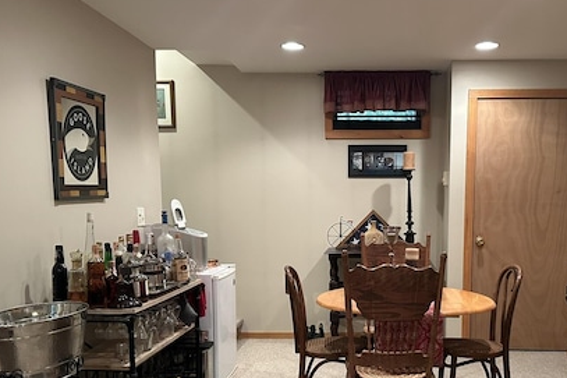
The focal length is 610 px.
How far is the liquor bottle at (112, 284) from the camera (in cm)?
285.5
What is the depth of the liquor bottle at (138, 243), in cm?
337.9
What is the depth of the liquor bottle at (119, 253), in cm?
316.8
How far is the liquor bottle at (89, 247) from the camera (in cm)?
317.1
